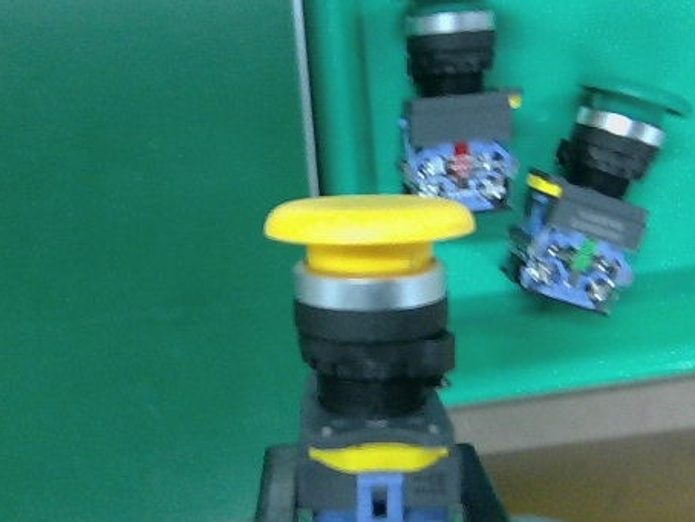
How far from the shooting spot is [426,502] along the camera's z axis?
12.2 centimetres

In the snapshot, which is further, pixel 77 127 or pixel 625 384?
pixel 625 384

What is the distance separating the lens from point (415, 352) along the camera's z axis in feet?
0.397

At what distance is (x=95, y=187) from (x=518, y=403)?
179 millimetres

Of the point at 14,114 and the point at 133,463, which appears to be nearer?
the point at 14,114

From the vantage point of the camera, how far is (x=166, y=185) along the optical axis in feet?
0.811

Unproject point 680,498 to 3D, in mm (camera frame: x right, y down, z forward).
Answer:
(134, 96, 297)

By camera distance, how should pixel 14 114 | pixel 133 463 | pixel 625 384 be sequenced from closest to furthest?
pixel 14 114, pixel 133 463, pixel 625 384

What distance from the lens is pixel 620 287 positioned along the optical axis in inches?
9.77

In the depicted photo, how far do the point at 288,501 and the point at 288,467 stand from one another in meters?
0.014

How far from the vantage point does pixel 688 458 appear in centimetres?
29.5

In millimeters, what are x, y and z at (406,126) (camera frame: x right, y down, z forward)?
(20, -45, 238)

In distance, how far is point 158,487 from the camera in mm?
262

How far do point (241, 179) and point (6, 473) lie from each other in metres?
0.136

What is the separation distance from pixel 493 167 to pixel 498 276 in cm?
5.2

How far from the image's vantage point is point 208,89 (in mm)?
244

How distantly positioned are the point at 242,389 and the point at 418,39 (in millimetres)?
138

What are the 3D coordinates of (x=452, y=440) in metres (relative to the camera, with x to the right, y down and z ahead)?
(0.018, 0.030, 0.123)

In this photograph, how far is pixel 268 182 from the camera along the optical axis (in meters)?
0.253

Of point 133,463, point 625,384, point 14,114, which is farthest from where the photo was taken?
point 625,384

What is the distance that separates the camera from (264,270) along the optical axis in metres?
0.257

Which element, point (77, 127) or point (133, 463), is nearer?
point (77, 127)
